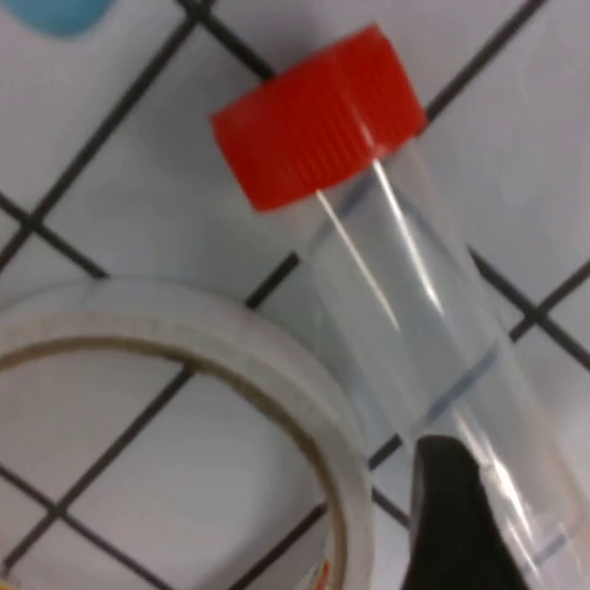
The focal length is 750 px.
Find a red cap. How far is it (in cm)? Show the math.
Position in the image: (321, 117)
Opposite edges: (290, 69), (351, 177)
Apparent span = √((351 − 290)² + (177 − 69)²) = 124 px
True span ≈ 1.6 cm
Depth = focal length × true span ÷ apparent span = 750 × 1.6 ÷ 124 = 9.7 cm
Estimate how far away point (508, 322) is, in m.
0.133
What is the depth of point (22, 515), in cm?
15.3
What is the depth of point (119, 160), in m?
0.128
